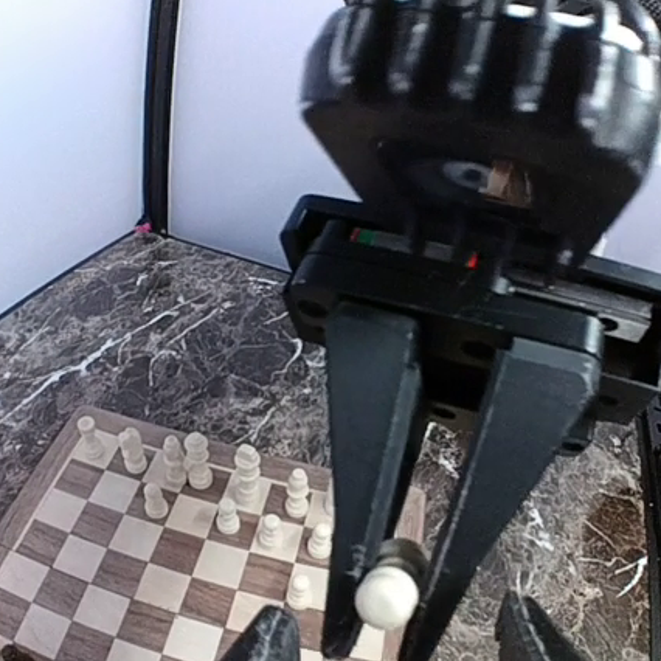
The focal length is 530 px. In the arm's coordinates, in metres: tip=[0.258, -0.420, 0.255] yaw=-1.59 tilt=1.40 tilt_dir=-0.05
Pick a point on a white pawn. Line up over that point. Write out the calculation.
White pawn: at (298, 489)
Where the gripper would land: (400, 626)
Gap right in the picture ≈ -0.030 m
Gap up in the picture ≈ 0.180 m
Picture right, in the arm's axes = (cos(yaw), sin(yaw)) = (cos(-1.59), sin(-1.59)) = (-0.019, -1.000)
Picture up, in the arm's axes = (-sin(yaw), cos(yaw)) = (1.000, -0.019)
Move = gap right · picture right + gap up · picture up = -0.030 · (-0.019, -1.000) + 0.180 · (1.000, -0.019) = (0.181, 0.027) m
Goal = tip + move = (0.258, -0.420) + (0.181, 0.027) = (0.439, -0.393) m
Distance to move = √(0.181² + 0.027²) = 0.183 m
Lined up to begin with (within 0.02 m)? 0.183 ≥ 0.02, so no
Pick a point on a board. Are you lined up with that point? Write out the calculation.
Board: at (123, 598)
Where the gripper would land: (400, 626)
Gap right in the picture ≈ -0.131 m
Gap up in the picture ≈ 0.095 m
Picture right, in the arm's axes = (cos(yaw), sin(yaw)) = (cos(-1.59), sin(-1.59)) = (-0.019, -1.000)
Picture up, in the arm's axes = (-sin(yaw), cos(yaw)) = (1.000, -0.019)
Move = gap right · picture right + gap up · picture up = -0.131 · (-0.019, -1.000) + 0.095 · (1.000, -0.019) = (0.097, 0.129) m
Goal = tip + move = (0.258, -0.420) + (0.097, 0.129) = (0.355, -0.291) m
Distance to move = √(0.097² + 0.129²) = 0.161 m
Lined up (within 0.02 m)? 0.161 ≥ 0.02, so no
